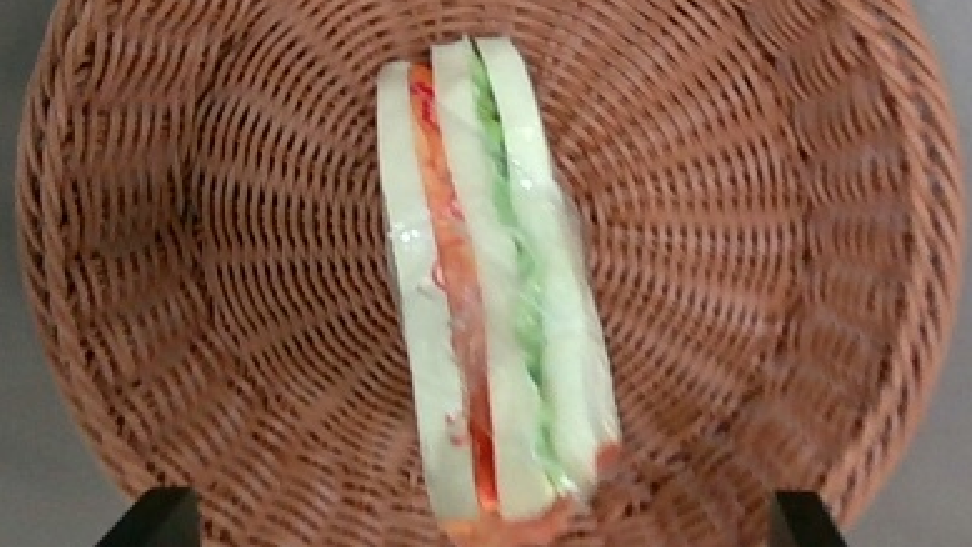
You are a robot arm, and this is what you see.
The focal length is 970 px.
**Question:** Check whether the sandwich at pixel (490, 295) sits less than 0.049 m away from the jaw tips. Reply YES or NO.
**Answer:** NO.

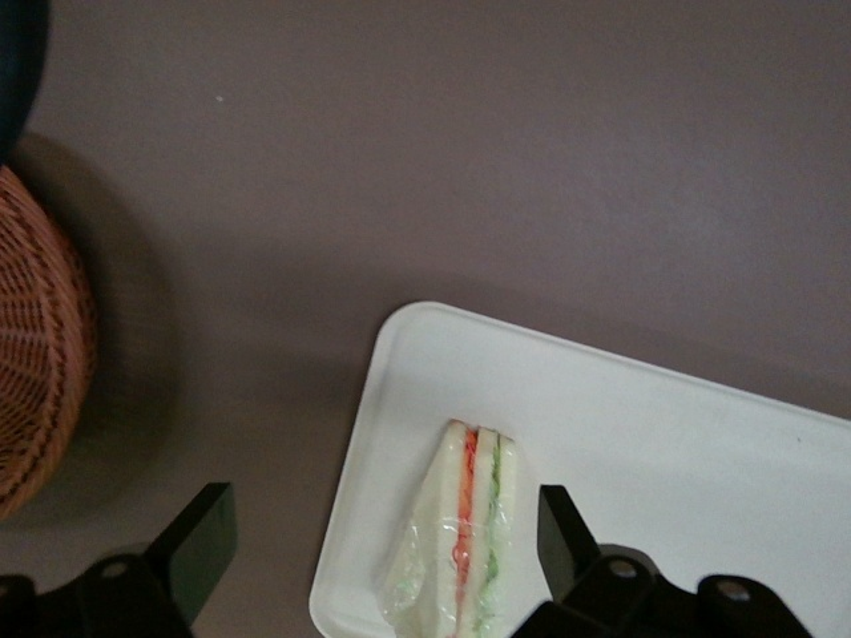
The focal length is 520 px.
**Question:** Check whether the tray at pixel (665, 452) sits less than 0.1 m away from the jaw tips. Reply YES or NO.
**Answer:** NO.

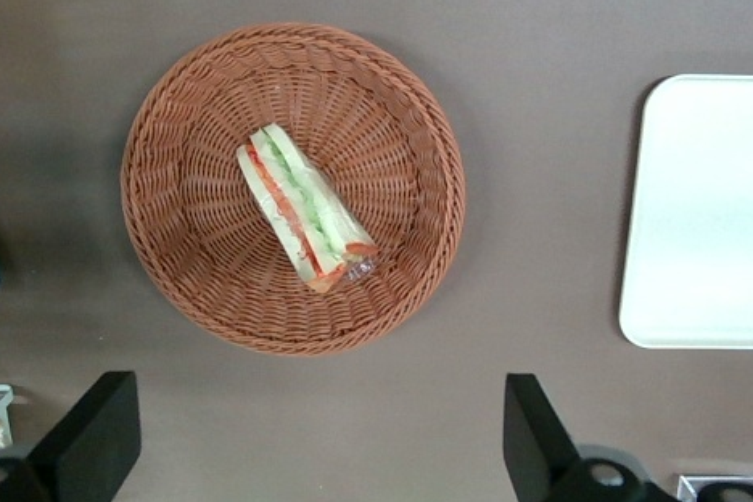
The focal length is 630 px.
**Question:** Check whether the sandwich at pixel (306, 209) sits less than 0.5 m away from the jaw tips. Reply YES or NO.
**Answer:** YES.

